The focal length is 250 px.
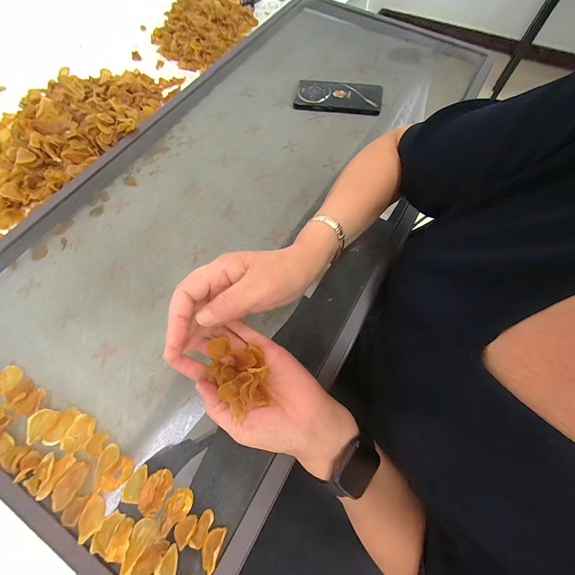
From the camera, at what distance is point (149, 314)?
1.119ft

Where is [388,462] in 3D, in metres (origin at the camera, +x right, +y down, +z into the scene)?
(0.099, 0.172, 0.250)

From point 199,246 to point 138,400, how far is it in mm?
215

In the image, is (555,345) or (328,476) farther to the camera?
(328,476)

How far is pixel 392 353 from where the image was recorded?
0.364 meters

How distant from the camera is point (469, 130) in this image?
0.808 ft

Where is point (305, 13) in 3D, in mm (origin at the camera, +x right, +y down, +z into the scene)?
(44, -660, 613)

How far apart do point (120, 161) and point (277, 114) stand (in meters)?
0.297

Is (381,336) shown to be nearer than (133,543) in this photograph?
No

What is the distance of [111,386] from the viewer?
31.0cm

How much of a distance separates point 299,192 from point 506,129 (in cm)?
25.5

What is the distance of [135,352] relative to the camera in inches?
12.80

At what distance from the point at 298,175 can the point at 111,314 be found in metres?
0.352

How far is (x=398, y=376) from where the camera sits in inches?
13.67

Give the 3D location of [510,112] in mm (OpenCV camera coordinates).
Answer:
(195, -153, 222)

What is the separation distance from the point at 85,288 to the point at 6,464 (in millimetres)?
206

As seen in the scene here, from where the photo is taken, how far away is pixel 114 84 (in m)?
0.474

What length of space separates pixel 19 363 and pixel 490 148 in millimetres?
587

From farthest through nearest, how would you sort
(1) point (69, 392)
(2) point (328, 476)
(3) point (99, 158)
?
(3) point (99, 158) > (1) point (69, 392) > (2) point (328, 476)

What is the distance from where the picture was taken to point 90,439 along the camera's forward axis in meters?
0.275

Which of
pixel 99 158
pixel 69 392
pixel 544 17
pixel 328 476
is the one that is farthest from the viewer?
pixel 544 17

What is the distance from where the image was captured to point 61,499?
250 millimetres
